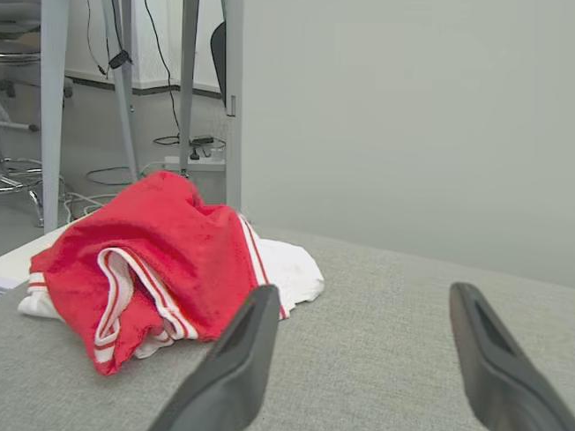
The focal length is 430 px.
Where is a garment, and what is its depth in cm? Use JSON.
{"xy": [149, 271], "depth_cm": 29.5}
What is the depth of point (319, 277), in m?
0.378
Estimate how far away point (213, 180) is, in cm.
170.1
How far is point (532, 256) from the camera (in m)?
0.696
